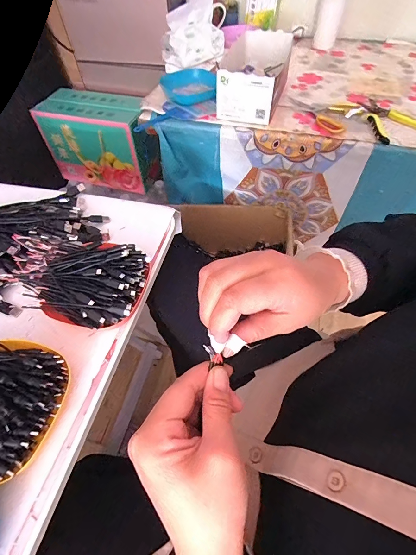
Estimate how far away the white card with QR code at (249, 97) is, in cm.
62.1
